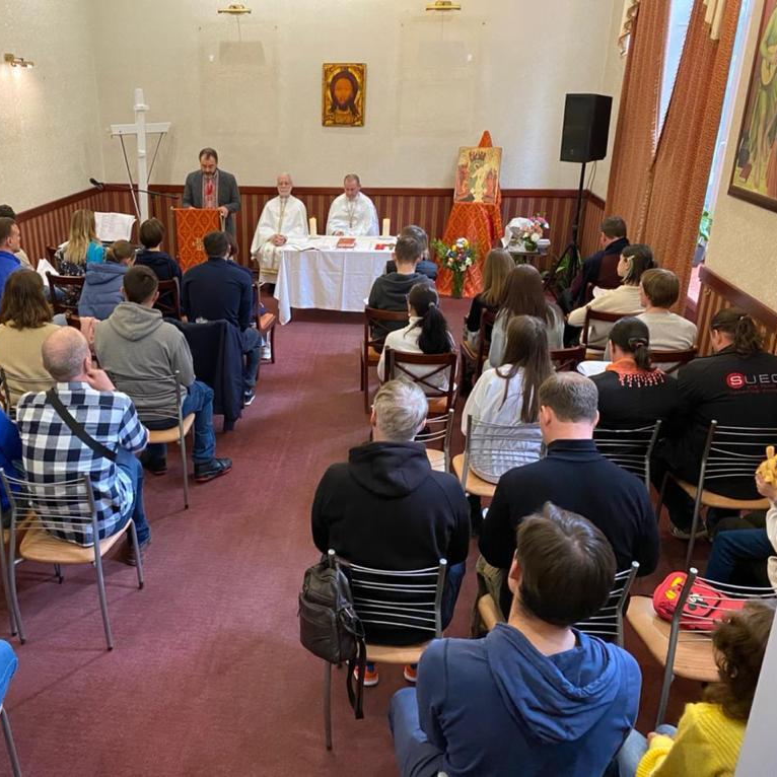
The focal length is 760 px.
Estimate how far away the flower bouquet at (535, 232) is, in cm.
746.5
